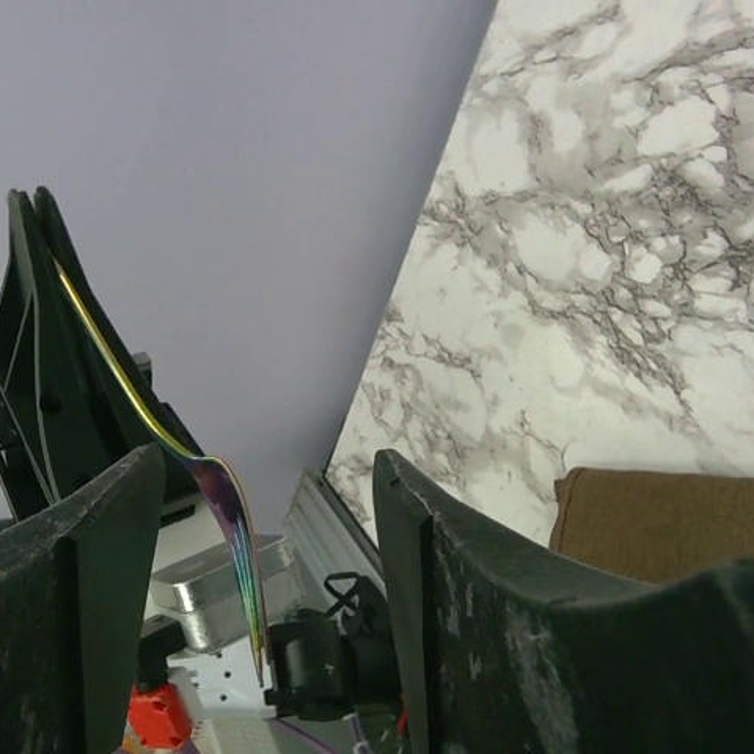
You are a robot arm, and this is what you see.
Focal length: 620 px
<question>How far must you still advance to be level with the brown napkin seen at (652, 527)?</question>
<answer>3.6 in</answer>
